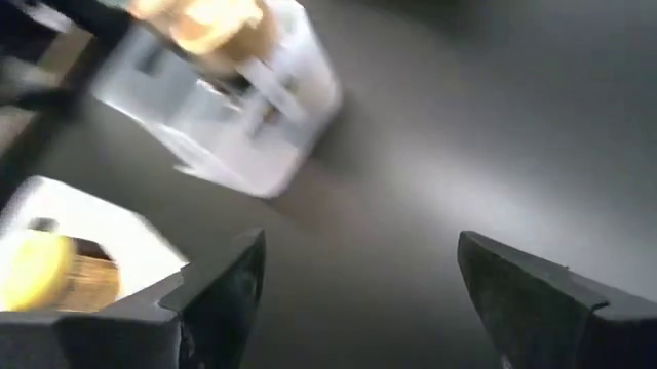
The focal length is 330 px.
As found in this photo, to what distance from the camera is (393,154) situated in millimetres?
253

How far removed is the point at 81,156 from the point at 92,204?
0.639 ft

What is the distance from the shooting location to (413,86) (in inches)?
10.47

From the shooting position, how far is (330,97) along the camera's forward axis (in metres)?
0.276

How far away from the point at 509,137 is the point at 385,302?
0.449 ft

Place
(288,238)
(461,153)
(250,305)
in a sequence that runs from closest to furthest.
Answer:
(250,305)
(461,153)
(288,238)

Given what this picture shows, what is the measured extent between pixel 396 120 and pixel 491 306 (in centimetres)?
19.4

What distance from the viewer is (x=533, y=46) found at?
0.768 ft

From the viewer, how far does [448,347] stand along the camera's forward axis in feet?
0.637

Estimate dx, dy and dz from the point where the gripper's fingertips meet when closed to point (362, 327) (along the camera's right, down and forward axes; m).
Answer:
(0.010, 0.075, 0.110)

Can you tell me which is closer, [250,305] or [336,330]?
[250,305]

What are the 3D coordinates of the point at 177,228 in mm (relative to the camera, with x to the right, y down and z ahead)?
(-154, 41, 328)

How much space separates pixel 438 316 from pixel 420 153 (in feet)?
0.367

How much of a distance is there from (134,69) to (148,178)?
119mm

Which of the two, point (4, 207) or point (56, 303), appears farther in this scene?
point (4, 207)

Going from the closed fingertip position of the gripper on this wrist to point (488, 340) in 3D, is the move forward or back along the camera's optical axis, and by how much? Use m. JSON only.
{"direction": "forward", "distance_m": 0.078}

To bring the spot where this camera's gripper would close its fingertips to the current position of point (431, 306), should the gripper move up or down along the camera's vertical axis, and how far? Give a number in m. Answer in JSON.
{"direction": "down", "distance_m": 0.056}

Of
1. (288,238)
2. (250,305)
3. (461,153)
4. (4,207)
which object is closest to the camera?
(250,305)

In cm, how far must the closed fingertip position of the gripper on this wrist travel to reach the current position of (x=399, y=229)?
12.8

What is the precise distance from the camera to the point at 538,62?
229 millimetres

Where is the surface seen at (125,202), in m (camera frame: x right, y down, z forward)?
(-0.238, 0.018, 0.380)

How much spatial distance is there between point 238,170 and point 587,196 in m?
0.219

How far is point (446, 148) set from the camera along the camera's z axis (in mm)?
236

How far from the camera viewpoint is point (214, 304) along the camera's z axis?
0.068 m

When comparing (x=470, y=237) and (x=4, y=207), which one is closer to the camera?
(x=470, y=237)

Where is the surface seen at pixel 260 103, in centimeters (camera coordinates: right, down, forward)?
(-4.8, -5.6, 22.0)

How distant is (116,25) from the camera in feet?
1.786
